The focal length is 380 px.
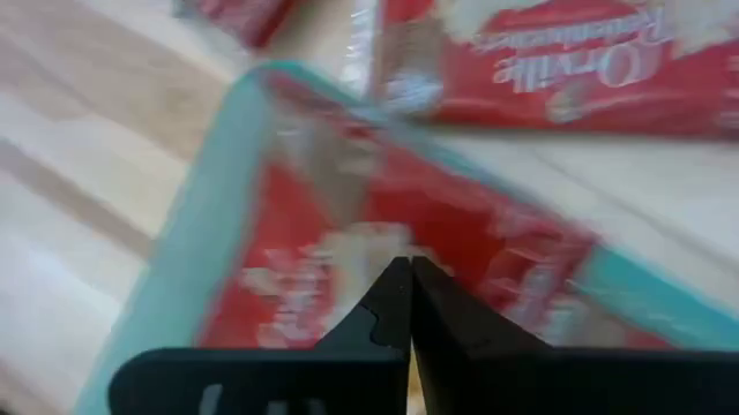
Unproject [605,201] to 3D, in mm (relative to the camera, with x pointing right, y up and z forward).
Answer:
(98, 3, 156)

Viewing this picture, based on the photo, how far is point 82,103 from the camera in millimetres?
193

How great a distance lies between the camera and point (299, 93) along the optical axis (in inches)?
6.70

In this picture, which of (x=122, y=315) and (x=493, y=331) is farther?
(x=122, y=315)

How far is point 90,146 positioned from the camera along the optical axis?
0.19 metres

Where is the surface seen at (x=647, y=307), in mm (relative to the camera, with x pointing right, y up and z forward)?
(114, -41, 153)

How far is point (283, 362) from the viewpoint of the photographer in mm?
34

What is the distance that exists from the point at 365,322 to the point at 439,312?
0.01m

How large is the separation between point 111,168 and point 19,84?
7.2cm

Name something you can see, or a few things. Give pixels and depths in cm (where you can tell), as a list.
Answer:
- red popcorn bag (348, 247)
- basket (198, 232): 18.5 cm

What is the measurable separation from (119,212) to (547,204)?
209 millimetres

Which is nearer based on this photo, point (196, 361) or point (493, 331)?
point (196, 361)

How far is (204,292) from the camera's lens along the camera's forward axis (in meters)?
0.18

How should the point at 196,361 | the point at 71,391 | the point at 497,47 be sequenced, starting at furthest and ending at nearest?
the point at 71,391
the point at 497,47
the point at 196,361

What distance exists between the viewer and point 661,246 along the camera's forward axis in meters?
0.15

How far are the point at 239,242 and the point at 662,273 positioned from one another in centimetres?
18.6

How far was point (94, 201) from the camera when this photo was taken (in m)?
0.20

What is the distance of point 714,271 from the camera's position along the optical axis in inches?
5.94
